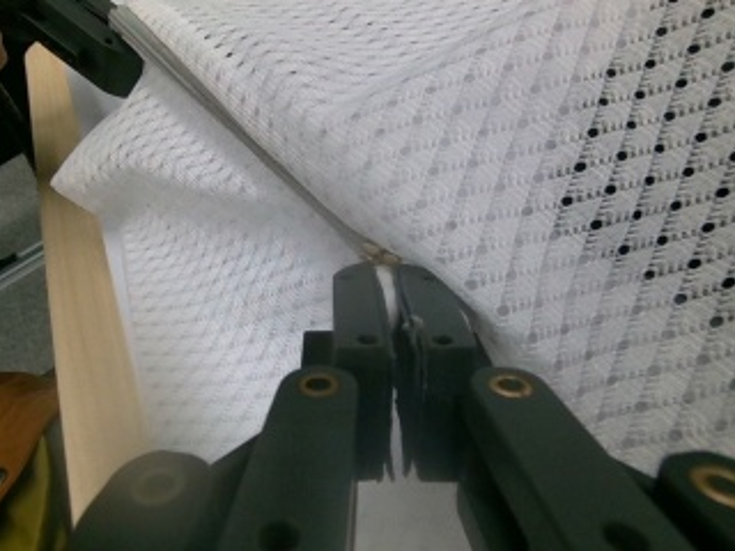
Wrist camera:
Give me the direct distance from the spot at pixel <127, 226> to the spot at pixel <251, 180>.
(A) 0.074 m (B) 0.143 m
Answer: (A)
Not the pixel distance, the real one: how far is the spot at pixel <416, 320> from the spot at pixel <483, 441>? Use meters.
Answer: 0.026 m.
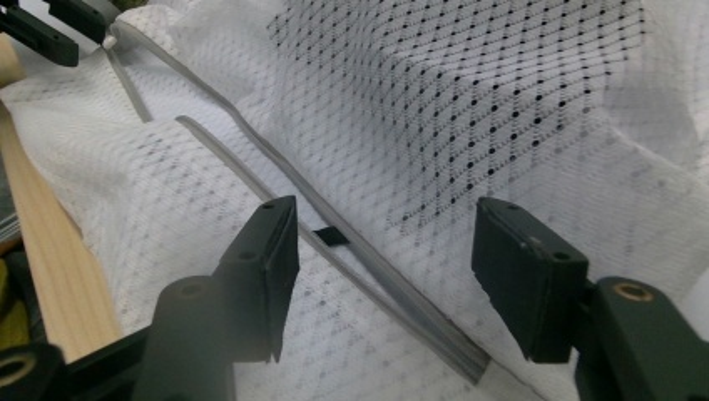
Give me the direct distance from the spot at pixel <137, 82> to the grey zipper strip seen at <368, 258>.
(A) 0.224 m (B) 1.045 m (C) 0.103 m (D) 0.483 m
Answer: (A)
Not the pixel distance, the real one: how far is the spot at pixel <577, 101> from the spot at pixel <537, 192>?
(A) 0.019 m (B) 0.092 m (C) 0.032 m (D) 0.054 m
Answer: (C)
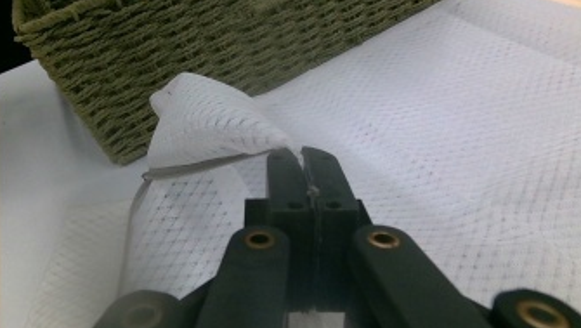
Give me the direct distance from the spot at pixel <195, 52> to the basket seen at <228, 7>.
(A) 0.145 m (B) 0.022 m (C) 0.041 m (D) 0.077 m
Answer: (C)
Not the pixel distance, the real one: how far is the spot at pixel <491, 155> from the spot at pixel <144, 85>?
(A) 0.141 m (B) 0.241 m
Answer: (B)
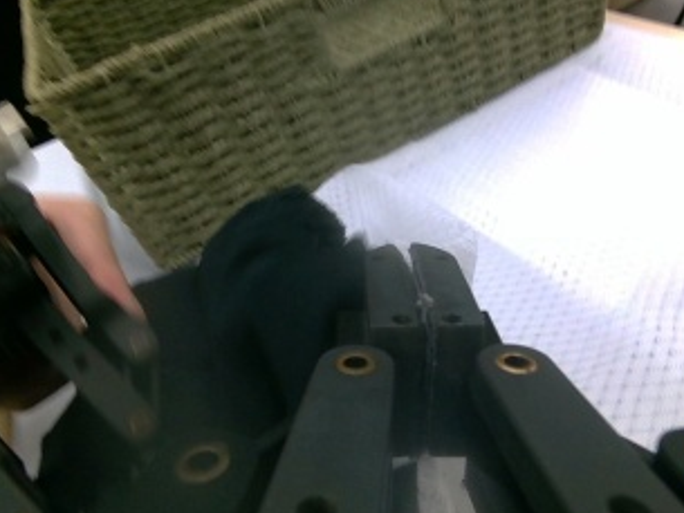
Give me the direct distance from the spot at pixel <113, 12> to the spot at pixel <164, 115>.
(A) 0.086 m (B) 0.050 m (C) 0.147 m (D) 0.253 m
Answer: (D)
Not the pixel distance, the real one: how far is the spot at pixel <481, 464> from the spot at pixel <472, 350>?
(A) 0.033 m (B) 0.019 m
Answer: (B)
